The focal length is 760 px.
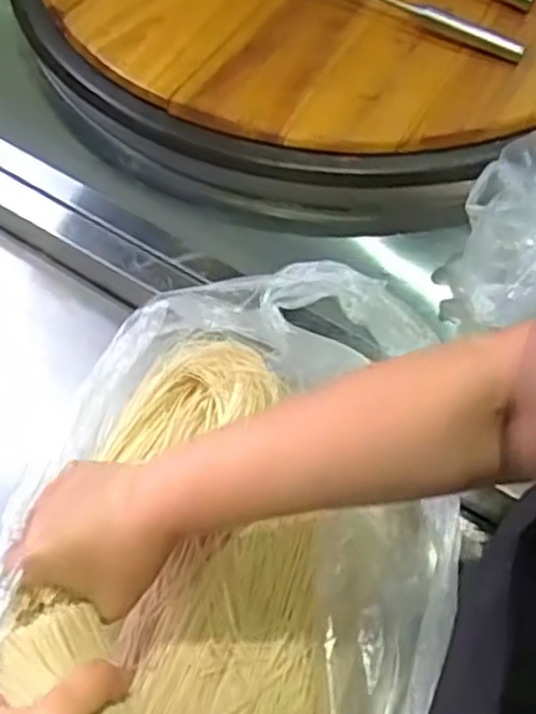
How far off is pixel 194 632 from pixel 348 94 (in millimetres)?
535

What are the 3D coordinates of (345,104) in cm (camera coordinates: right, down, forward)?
(8.0, -26.1, 76.5)

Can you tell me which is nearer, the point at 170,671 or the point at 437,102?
the point at 170,671

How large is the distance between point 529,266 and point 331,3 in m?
0.412

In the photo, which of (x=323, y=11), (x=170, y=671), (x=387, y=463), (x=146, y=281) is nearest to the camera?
(x=387, y=463)

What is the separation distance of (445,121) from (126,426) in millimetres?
482

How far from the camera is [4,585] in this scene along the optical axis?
16.09 inches

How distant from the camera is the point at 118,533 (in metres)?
0.423

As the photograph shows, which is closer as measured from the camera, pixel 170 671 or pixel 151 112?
pixel 170 671

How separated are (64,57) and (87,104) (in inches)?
2.34

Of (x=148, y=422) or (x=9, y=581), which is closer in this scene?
(x=9, y=581)

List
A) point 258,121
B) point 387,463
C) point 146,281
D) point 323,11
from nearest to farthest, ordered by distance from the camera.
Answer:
point 387,463 < point 146,281 < point 258,121 < point 323,11

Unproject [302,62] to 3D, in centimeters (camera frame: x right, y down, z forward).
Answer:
(3.7, -31.1, 78.0)

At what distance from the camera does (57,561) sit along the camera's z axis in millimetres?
424

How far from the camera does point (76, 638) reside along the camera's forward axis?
1.413 ft

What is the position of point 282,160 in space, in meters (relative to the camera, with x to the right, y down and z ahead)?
(0.015, -0.197, 0.745)

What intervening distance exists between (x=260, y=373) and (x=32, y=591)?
196 millimetres

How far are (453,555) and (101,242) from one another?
0.417 metres

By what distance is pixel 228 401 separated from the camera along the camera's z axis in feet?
1.725

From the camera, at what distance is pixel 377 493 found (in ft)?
1.325

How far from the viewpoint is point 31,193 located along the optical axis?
2.397 feet

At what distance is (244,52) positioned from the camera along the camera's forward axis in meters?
0.774

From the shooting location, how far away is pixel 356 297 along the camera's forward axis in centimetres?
51.1
